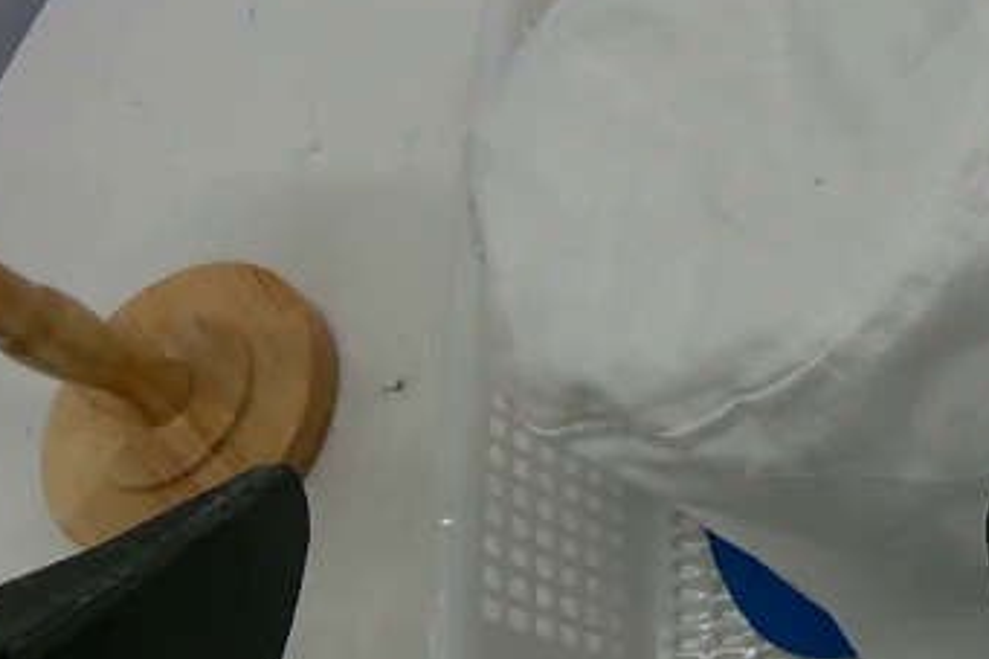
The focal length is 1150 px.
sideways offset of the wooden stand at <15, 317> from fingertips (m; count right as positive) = -0.246
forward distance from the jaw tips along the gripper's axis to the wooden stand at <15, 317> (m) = 0.210
